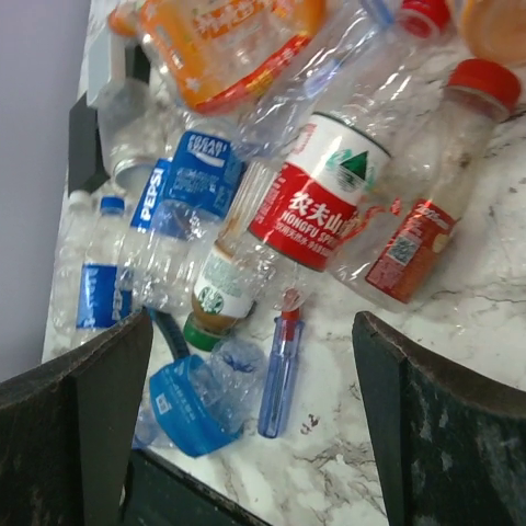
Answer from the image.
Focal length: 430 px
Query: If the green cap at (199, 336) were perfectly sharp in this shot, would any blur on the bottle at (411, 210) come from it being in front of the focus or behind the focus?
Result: in front of the focus
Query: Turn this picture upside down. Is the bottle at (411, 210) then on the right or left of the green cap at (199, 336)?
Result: left
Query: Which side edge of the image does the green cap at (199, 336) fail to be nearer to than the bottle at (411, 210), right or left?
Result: right
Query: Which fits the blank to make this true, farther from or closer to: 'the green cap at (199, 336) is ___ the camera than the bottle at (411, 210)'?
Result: farther from
